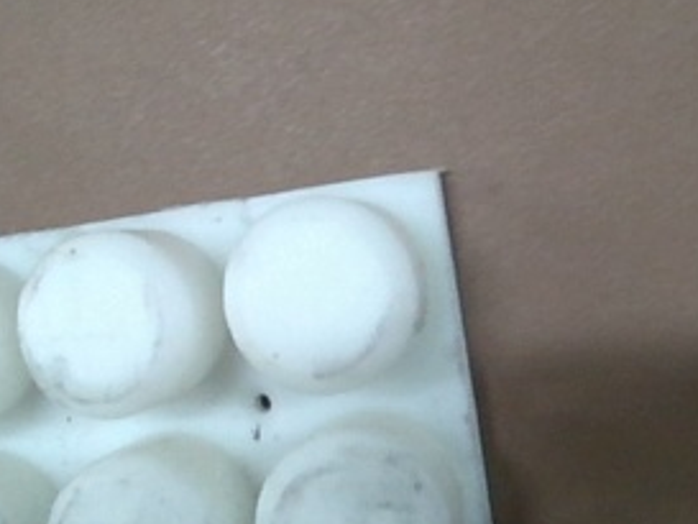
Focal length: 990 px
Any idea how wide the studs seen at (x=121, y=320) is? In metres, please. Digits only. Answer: 0.029
